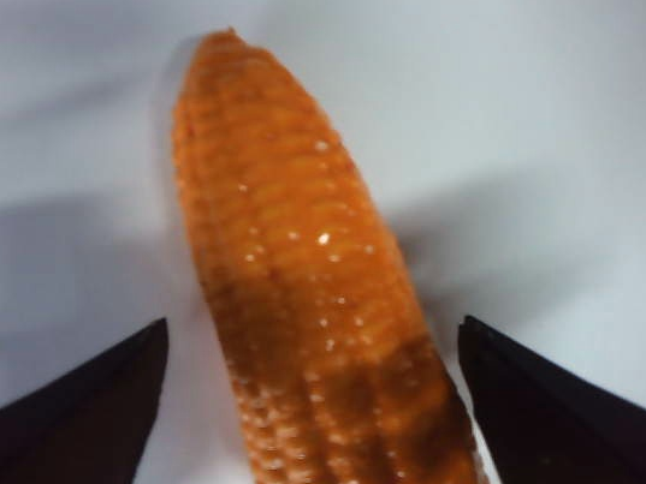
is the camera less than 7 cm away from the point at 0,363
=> no
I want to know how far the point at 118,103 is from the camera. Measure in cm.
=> 15 cm
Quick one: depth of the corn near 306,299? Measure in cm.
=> 11 cm
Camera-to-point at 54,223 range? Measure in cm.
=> 15 cm
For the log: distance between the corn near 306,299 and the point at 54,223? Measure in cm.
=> 8 cm
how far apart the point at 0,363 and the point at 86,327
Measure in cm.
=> 2 cm
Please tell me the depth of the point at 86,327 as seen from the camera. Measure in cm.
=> 15 cm
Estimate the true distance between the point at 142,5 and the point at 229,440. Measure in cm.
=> 12 cm
